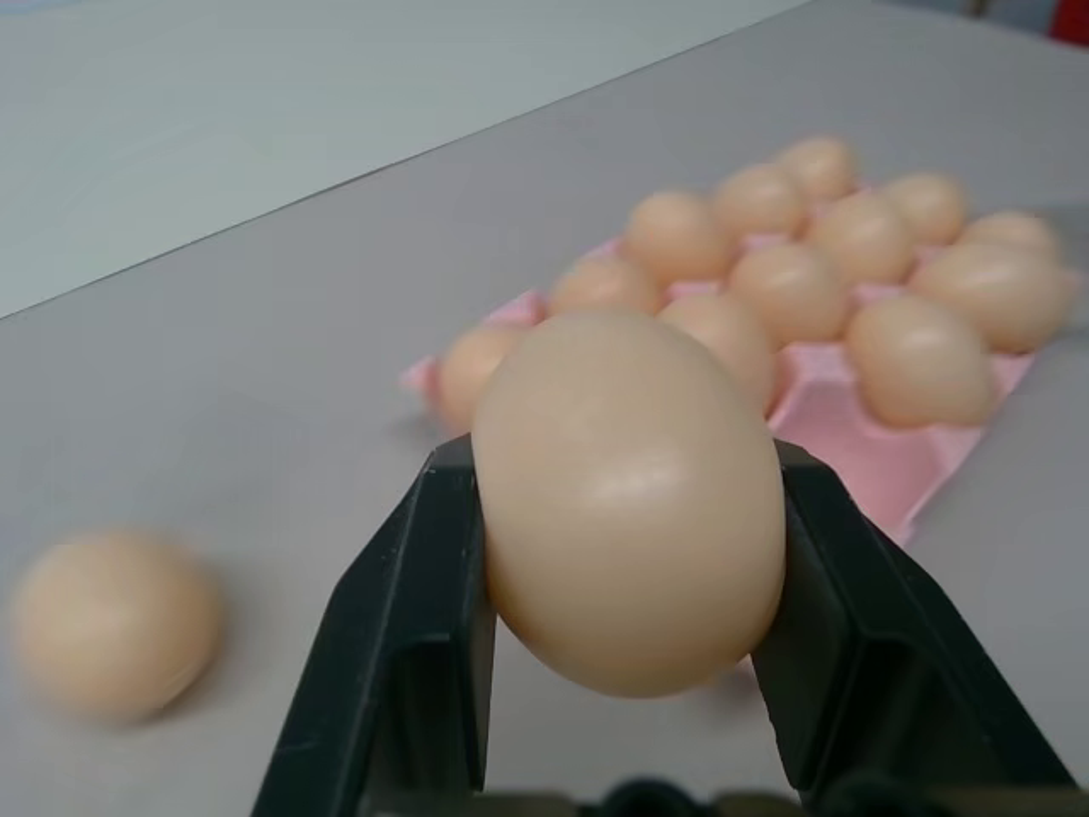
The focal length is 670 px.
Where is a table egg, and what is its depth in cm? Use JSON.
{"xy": [113, 623], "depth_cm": 13.9}
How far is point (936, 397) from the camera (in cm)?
18.6
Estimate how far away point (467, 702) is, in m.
0.06
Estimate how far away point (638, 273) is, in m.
0.21
